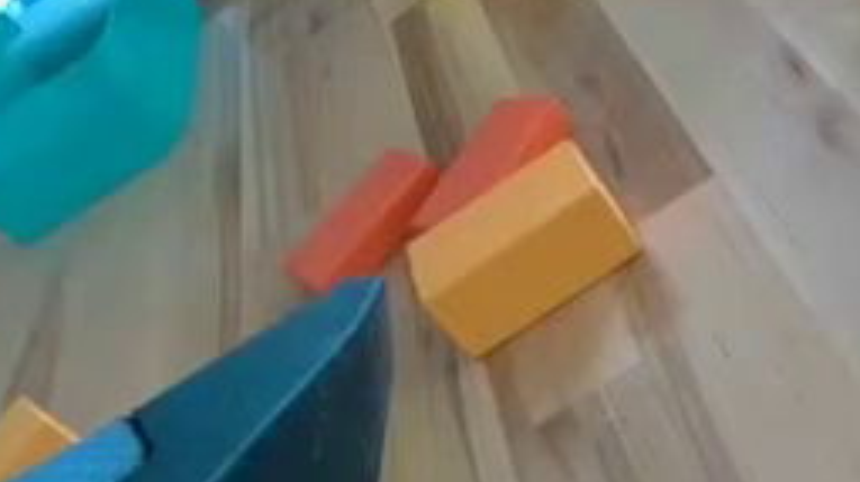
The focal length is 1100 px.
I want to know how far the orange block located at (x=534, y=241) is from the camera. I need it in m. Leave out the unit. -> 0.313
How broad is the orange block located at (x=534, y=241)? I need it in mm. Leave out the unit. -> 39
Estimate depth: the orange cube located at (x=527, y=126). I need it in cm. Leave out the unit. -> 37.6
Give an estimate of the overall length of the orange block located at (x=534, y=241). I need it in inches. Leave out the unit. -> 2.4
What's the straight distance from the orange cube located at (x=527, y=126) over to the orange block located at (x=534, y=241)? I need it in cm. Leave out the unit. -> 7.2
